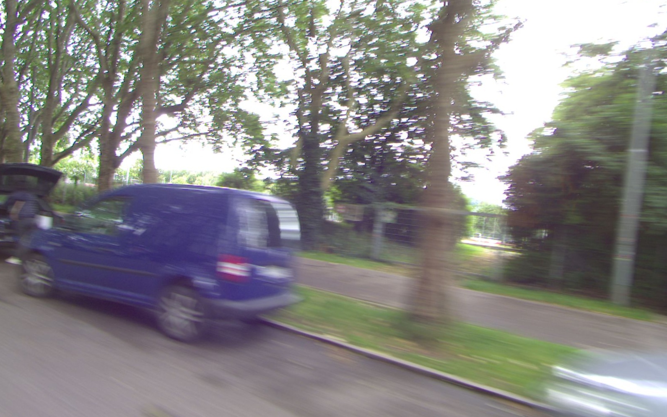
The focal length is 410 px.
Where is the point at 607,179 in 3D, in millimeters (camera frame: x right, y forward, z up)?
(7614, 11676, 758)

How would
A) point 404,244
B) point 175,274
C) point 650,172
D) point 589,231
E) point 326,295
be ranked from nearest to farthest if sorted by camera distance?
point 175,274 → point 326,295 → point 650,172 → point 589,231 → point 404,244

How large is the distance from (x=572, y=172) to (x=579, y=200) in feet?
6.06

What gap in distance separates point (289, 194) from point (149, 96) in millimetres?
13614

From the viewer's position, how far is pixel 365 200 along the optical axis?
19800mm

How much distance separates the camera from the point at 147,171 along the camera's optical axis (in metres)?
10.00

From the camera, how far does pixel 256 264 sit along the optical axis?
16.2 feet

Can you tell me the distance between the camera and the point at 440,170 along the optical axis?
6.12m

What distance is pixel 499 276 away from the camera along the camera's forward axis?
1335 centimetres

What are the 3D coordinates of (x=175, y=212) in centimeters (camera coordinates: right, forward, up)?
(-194, 506, -5)

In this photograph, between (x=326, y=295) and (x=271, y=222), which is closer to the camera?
(x=271, y=222)

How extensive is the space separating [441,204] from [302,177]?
422 inches

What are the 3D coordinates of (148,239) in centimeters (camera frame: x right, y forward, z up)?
(-228, 504, -37)

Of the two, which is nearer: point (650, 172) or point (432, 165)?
point (432, 165)

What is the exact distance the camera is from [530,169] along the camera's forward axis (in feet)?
41.8

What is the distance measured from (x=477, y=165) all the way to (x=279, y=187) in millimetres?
10957

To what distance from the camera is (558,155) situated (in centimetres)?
1279

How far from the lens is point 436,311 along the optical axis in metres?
6.11

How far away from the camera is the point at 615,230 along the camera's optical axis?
12018 mm

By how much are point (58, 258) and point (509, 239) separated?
12.9 meters

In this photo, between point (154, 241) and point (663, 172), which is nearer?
point (154, 241)

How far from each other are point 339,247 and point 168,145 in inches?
753

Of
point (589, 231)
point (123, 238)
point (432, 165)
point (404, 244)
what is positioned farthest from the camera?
point (404, 244)
